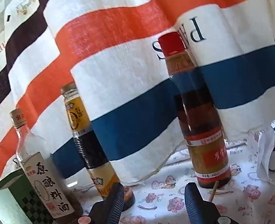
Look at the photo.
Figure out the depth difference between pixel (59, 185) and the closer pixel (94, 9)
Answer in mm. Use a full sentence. Measured from the camera, pixel (59, 185) sits behind pixel (94, 9) by 78mm.
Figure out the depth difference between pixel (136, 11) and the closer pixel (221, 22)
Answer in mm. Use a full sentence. Measured from the camera, pixel (136, 11) sits behind pixel (221, 22) by 76mm.
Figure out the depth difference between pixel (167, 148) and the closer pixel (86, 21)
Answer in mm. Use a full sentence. Measured from the camera, pixel (167, 148) sits behind pixel (86, 21) by 48mm.
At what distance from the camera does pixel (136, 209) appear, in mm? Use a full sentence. The photo places pixel (136, 209) at a depth of 280mm.
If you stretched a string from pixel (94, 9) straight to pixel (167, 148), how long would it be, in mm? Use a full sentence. Measured in 3D, the distance from pixel (94, 9) to pixel (167, 148) is 238mm.
